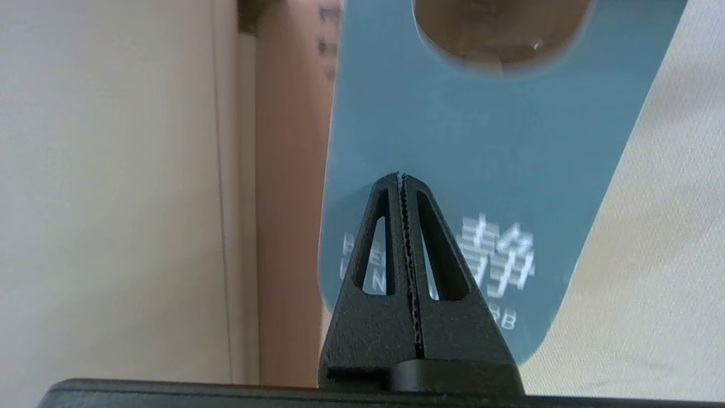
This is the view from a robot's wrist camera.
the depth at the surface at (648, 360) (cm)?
17.6 centimetres

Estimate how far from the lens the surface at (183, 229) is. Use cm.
48.1 centimetres

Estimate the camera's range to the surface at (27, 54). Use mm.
302 millimetres

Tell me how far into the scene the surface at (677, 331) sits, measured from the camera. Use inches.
6.6 inches

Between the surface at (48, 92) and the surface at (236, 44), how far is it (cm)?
19.9 centimetres

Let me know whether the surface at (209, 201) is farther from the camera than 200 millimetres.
yes

